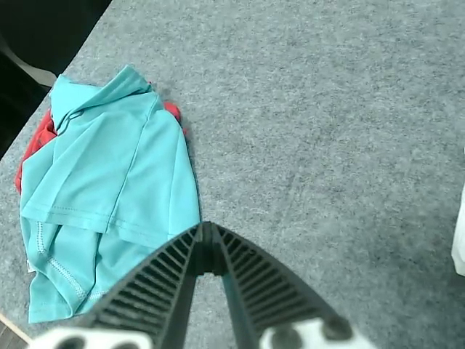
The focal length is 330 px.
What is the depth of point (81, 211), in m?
0.321
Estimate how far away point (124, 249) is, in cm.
32.1
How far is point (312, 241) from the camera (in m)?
0.284
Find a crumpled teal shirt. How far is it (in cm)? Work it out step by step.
Pixel: (102, 189)
Endpoints: (20, 200), (195, 183)
Span in the image = sqrt((195 - 20)^2 + (200 - 183)^2) = 176 px
True span ≈ 17.3 cm
Distance = focal length * true span / span in the image = 330 * 17.3 / 176 = 32.4 cm
